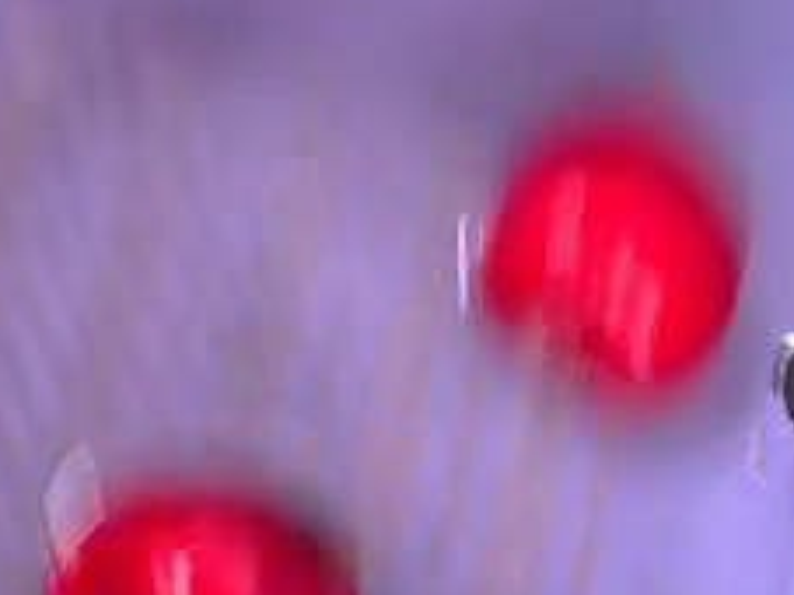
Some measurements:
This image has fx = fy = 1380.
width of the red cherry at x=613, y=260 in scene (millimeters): 27
